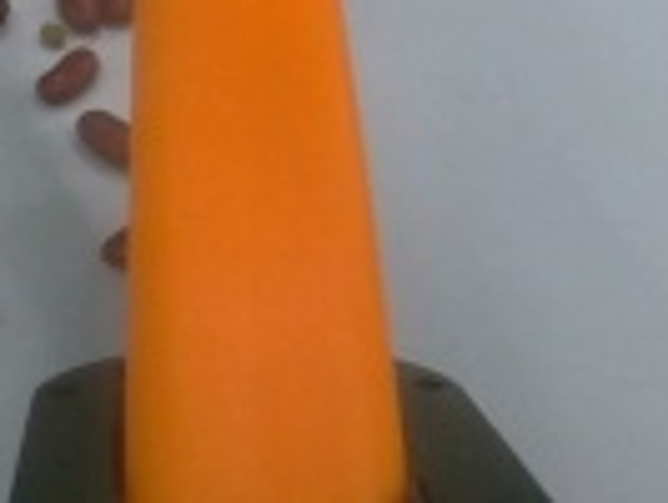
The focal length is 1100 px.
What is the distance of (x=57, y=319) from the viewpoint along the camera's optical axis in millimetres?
161

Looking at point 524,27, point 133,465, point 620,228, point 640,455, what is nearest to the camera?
point 133,465

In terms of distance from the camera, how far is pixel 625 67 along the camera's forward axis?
0.24 metres

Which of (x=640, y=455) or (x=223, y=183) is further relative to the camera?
(x=640, y=455)

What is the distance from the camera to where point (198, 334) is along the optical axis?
85mm

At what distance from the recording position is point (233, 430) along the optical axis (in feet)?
0.27

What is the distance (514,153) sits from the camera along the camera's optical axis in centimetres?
21.4

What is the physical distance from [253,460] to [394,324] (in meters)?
0.10

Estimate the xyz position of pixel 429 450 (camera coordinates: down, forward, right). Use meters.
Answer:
(0.016, 0.088, 0.007)

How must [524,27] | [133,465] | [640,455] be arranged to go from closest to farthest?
[133,465]
[640,455]
[524,27]

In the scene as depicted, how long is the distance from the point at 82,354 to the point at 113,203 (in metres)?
0.03

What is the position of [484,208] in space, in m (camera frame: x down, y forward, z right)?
(-0.007, 0.202, 0.025)

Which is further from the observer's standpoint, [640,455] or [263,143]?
[640,455]

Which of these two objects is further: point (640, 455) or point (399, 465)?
point (640, 455)

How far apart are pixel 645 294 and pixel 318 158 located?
4.83 inches

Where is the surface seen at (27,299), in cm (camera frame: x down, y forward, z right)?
(0.7, 16.2, -4.7)

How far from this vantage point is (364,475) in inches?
3.20

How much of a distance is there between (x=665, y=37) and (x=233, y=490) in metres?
0.20

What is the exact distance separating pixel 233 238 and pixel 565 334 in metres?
0.11

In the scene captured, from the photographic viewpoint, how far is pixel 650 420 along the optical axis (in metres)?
0.18

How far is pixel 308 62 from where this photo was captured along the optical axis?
0.10 m

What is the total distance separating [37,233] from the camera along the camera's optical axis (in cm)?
17.0
